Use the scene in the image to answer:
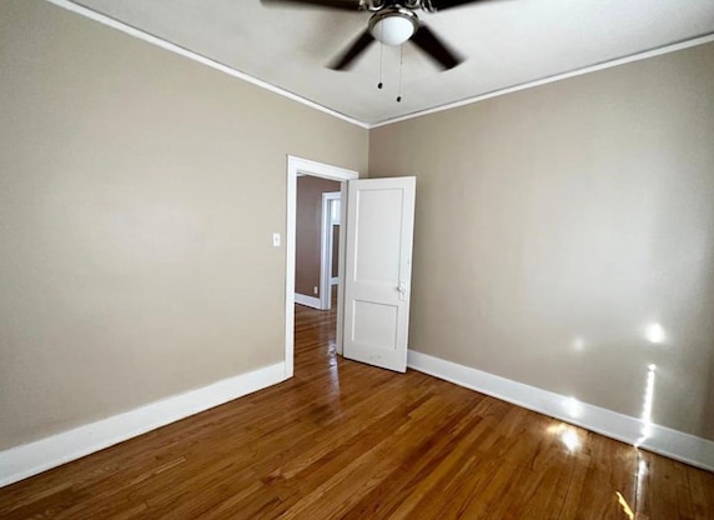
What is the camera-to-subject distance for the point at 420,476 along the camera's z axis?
1.89 m

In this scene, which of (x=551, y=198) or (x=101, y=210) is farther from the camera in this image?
(x=551, y=198)

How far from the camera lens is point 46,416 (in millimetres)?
1776

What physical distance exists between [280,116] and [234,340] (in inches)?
78.8

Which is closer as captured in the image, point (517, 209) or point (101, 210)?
point (101, 210)

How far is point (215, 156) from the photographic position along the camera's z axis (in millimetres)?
2378

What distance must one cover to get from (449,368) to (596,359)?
1.18m

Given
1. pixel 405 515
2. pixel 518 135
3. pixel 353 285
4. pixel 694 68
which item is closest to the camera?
pixel 405 515

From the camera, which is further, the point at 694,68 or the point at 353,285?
the point at 353,285

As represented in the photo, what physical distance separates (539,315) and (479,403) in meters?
0.90

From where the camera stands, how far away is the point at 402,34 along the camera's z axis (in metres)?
1.57

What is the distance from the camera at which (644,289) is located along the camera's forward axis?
220cm

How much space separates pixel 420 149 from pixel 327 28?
1.61m

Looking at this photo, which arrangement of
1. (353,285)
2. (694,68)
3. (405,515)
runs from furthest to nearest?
(353,285), (694,68), (405,515)

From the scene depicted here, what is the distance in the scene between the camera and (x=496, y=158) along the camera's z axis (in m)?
2.78

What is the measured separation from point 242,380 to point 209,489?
1.01 meters

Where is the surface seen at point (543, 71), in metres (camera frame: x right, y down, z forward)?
(1.42, -1.43, 2.41)

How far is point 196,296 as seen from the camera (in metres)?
2.37

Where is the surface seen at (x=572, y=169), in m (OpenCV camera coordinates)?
(1.64, -0.69, 2.43)

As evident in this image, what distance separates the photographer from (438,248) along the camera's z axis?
317 cm

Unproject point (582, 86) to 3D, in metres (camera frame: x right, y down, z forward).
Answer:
(1.67, -1.29, 2.36)

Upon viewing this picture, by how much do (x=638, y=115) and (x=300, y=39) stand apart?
2342 mm

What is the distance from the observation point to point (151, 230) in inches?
82.4
